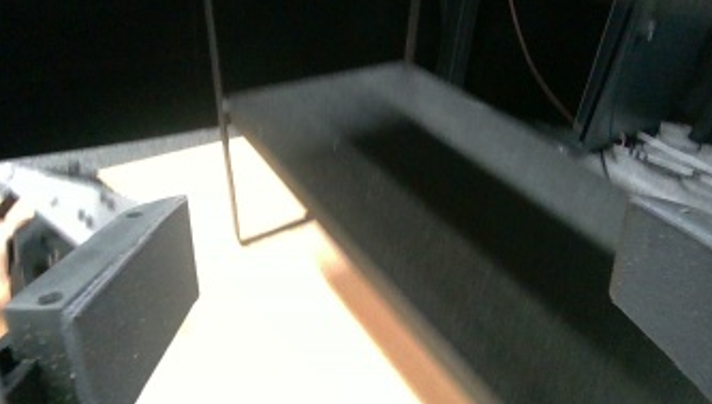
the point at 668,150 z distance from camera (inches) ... 76.9
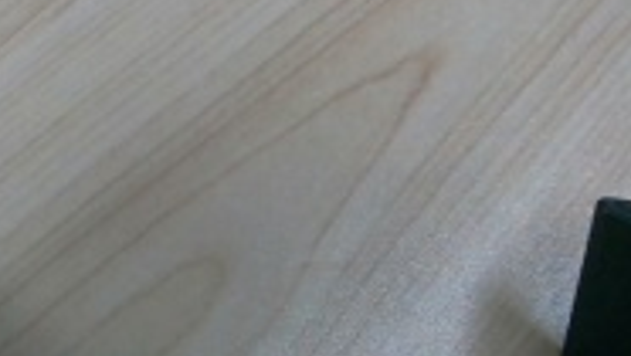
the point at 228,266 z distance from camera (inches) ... 4.7
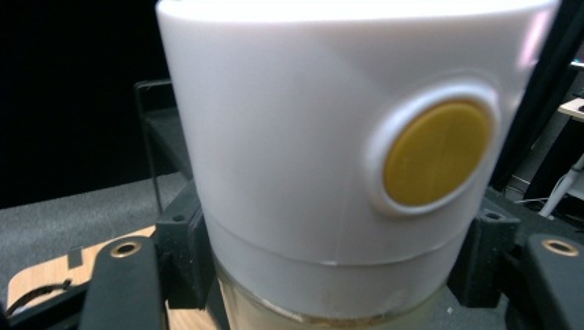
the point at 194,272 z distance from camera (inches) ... 2.9
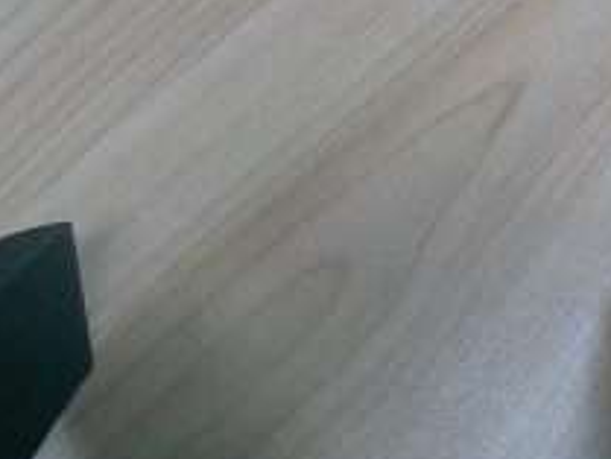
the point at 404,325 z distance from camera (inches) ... 4.6
